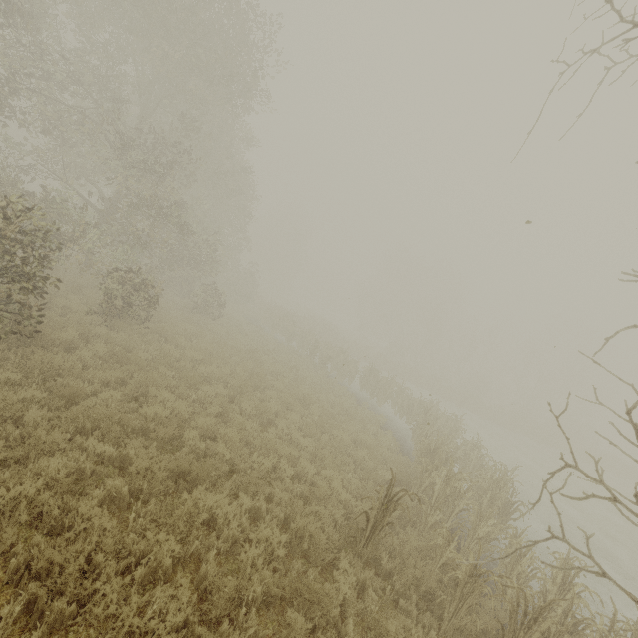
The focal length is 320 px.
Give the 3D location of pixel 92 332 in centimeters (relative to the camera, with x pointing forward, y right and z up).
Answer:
(1056, -751, -45)

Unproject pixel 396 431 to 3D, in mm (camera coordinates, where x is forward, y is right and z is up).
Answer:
(15922, 3856, -5598)

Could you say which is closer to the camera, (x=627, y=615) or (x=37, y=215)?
(x=627, y=615)

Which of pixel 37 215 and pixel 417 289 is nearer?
pixel 37 215

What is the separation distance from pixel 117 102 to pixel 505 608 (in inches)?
857

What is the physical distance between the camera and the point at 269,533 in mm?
5270

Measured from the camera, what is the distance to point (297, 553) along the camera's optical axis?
5719mm

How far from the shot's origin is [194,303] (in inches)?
768

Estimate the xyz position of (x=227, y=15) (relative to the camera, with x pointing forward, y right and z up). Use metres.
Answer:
(15.72, -4.49, 14.96)

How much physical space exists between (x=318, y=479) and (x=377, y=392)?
40.8 feet

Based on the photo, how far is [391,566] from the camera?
6.20 m

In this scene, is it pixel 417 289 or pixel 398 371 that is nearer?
pixel 398 371

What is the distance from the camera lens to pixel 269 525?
19.3ft

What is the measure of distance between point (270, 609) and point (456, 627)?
3263mm

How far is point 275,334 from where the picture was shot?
27422 millimetres

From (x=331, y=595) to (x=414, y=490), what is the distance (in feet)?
17.3

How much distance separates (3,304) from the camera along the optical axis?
7562 mm

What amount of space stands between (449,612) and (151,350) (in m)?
11.0

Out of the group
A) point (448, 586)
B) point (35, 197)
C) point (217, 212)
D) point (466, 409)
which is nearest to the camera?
point (448, 586)

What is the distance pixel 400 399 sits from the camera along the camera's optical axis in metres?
18.7

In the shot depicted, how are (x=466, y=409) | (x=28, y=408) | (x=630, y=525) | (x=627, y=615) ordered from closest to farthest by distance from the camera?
(x=28, y=408)
(x=627, y=615)
(x=630, y=525)
(x=466, y=409)

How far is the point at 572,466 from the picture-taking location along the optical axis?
2.55 m
